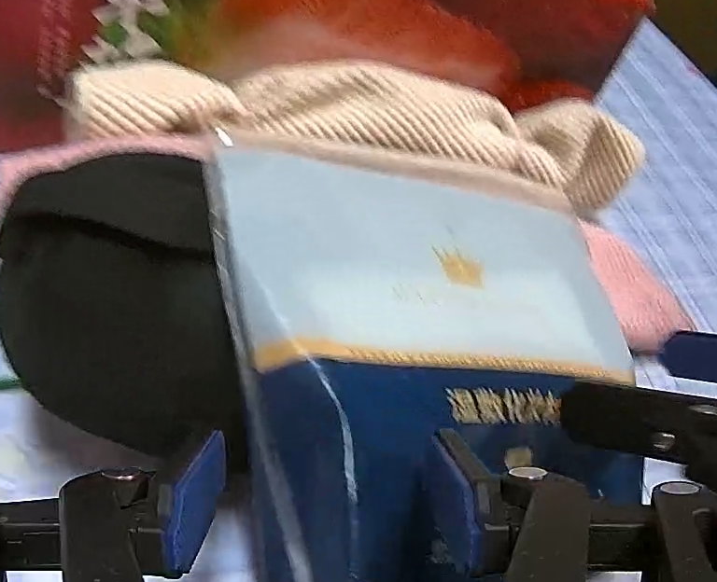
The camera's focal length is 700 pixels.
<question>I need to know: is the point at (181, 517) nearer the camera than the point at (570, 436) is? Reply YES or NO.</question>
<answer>YES</answer>
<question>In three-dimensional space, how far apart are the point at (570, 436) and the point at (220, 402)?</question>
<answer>approximately 98 millimetres</answer>
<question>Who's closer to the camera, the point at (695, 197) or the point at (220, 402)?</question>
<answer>the point at (220, 402)</answer>
